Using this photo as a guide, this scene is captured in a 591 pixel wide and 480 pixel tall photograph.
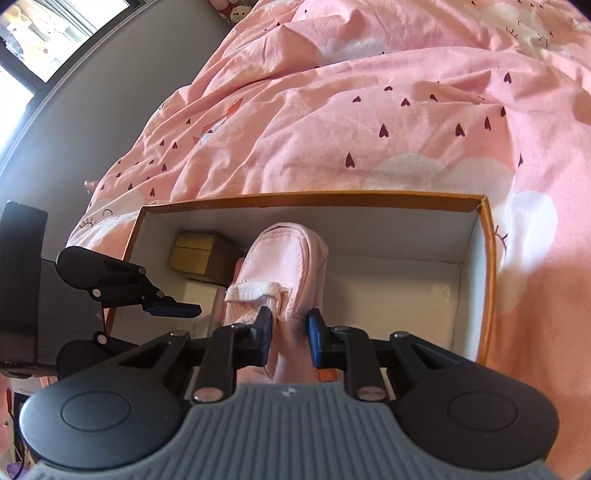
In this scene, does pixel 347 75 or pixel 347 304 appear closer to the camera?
pixel 347 304

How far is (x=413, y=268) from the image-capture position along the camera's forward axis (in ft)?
0.738

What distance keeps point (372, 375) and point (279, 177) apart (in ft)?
0.866

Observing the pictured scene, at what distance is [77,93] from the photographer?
0.881 meters

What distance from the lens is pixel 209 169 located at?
1.216 ft

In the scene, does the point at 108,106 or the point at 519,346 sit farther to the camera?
the point at 108,106

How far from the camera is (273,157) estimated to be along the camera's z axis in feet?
1.017

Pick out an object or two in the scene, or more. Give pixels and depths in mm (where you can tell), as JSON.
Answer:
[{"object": "box", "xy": [485, 258], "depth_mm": 118}, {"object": "little pink backpack", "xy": [291, 266]}]

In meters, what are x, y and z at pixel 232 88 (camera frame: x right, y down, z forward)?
(-0.110, -0.301, 0.452)

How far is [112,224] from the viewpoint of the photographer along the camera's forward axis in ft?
1.213

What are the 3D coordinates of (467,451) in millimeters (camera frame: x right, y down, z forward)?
(34, 39, 34)

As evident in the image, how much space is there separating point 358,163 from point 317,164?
4.3cm

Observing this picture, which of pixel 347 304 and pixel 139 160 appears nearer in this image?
pixel 347 304

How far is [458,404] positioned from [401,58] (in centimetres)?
40.6

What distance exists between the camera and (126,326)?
238 mm

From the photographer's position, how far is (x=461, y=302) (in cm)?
18.2

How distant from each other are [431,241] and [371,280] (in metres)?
0.073

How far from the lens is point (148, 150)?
486mm
